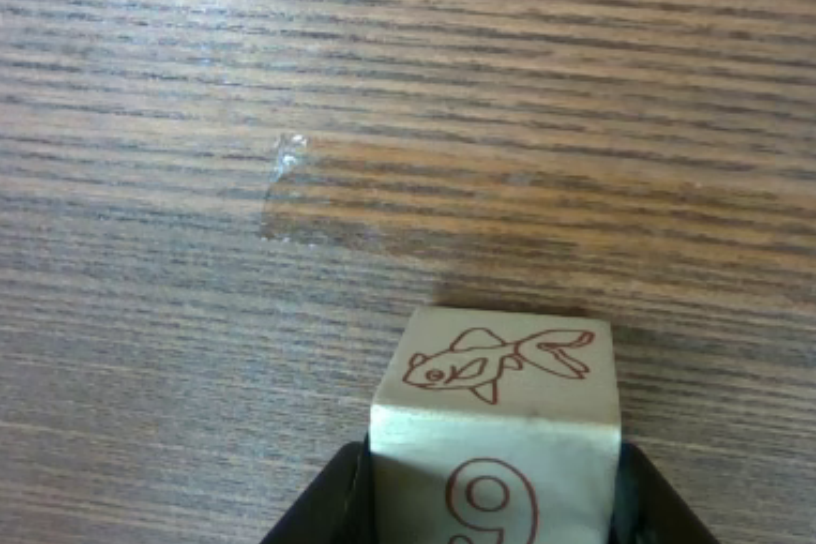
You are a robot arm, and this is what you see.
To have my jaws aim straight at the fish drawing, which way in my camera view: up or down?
Up
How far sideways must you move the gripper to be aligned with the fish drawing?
Left 0.003 meters
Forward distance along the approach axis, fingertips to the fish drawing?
0.005 meters
